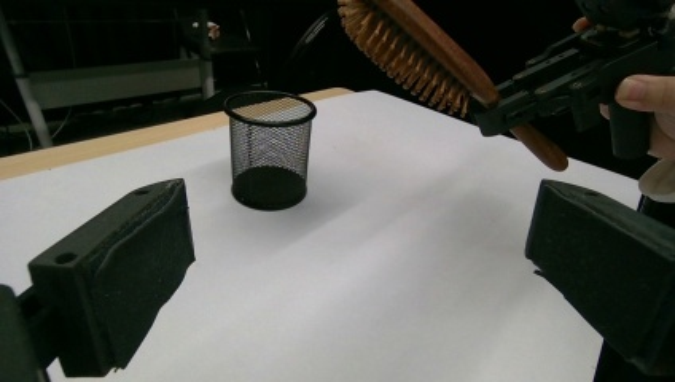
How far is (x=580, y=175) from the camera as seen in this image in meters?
0.512

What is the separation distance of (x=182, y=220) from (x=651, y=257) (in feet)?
0.331

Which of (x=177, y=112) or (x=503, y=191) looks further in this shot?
(x=177, y=112)

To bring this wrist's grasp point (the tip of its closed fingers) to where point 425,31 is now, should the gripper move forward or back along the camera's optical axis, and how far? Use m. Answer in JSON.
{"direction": "forward", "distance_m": 0.111}

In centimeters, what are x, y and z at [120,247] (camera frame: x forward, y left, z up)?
(6.6, 4.2, -1.1)

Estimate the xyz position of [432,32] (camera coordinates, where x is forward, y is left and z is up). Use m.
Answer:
(0.225, -0.062, 0.104)

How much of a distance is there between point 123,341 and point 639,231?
10.3 centimetres

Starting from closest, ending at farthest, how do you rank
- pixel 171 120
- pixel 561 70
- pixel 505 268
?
pixel 561 70
pixel 505 268
pixel 171 120

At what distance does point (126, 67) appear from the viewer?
1.569m

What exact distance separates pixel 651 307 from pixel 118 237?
3.97 inches

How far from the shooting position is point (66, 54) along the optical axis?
165.0 cm

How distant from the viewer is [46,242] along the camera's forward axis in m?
0.289

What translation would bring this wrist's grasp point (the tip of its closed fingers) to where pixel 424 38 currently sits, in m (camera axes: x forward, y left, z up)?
(0.113, -0.047, 0.101)

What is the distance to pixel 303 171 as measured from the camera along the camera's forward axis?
1.184 ft

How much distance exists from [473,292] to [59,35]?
6.845ft

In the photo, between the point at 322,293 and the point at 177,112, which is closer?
the point at 322,293

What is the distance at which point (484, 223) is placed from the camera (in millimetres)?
385

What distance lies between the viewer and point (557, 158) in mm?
294

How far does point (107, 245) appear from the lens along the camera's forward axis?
0.209 feet

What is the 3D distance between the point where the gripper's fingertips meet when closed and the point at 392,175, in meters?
0.346

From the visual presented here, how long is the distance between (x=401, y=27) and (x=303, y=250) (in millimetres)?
199

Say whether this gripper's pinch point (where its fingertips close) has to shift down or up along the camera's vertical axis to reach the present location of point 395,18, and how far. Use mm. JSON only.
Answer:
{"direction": "up", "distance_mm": 114}

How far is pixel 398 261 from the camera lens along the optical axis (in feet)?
1.044

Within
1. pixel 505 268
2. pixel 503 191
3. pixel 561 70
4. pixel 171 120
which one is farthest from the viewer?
pixel 171 120

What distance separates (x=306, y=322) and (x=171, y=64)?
1.790 m

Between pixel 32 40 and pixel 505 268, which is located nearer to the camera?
pixel 505 268

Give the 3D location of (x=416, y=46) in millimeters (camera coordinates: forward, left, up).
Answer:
(233, -53, 98)
